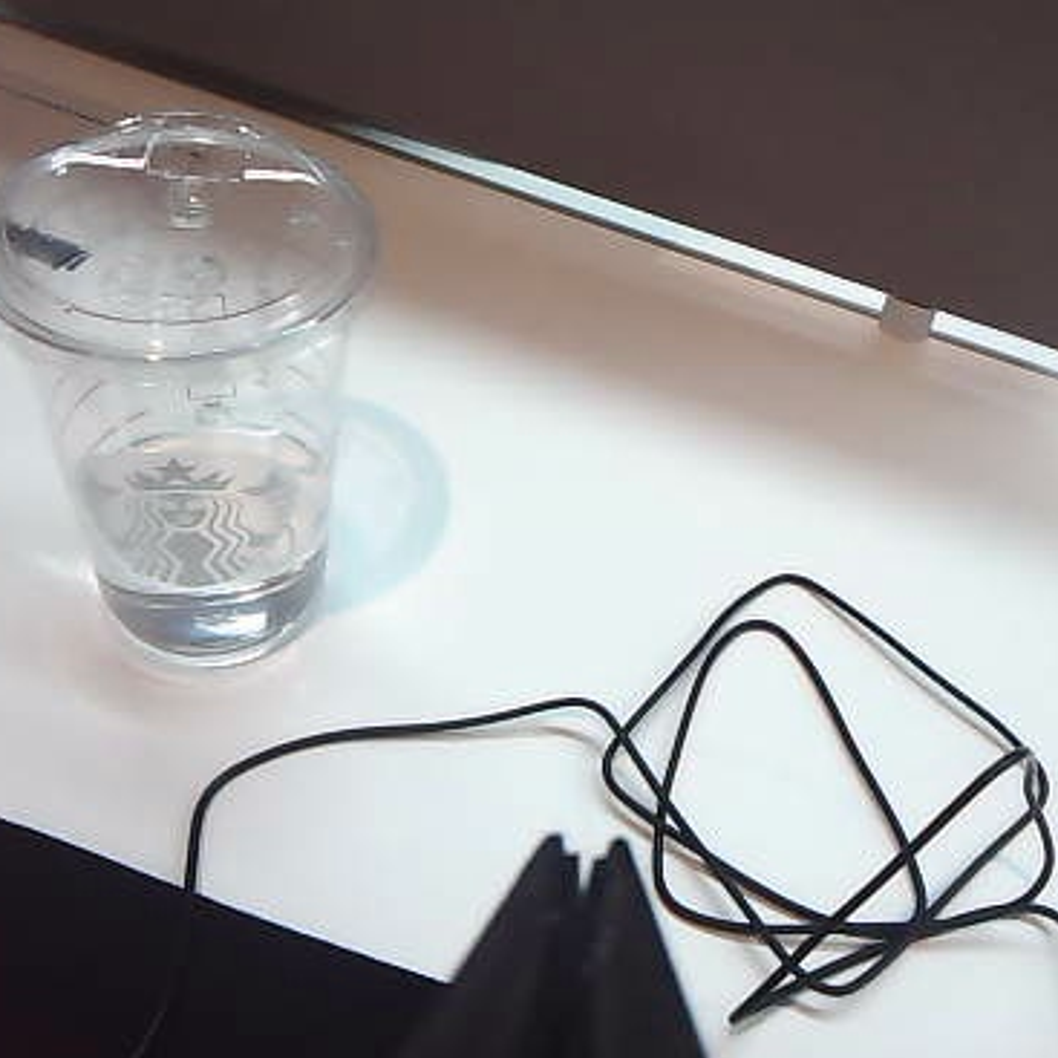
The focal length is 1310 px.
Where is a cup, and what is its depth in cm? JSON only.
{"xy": [168, 260], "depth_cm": 32.3}
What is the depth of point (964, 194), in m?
0.524
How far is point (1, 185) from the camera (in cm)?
32.7
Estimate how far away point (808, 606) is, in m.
0.466
